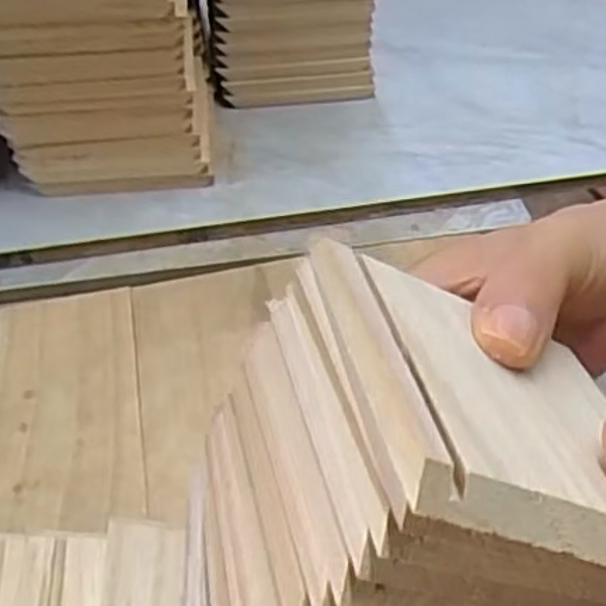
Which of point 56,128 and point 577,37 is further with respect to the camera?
point 577,37

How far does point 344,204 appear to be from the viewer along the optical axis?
47.1 centimetres

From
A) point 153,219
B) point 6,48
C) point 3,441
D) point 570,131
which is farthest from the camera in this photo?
point 570,131

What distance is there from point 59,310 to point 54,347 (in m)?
0.028

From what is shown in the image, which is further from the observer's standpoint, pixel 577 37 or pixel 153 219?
pixel 577 37

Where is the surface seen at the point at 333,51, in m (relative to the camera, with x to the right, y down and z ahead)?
(0.020, -0.162, 0.540)

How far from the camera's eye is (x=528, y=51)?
0.605m

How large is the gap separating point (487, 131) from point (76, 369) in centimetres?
28.8

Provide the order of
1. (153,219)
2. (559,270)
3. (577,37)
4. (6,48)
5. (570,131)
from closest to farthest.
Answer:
(559,270), (6,48), (153,219), (570,131), (577,37)

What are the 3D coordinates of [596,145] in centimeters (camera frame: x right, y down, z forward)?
(18.2, -9.8, 50.4)

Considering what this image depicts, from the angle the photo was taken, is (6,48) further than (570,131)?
No

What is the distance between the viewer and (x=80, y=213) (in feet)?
1.540

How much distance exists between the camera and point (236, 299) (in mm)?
428

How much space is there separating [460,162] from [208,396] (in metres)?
0.219

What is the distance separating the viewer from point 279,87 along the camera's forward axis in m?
0.547

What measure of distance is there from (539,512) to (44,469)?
24.0cm

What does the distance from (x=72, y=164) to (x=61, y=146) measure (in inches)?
0.48

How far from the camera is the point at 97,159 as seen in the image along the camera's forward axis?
46.8 cm

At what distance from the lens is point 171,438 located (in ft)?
1.184

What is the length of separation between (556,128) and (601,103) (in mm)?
46

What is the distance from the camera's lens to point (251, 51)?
0.534 m

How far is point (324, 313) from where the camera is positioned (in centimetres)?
20.9

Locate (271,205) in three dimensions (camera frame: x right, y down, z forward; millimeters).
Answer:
(-17, -54, 469)
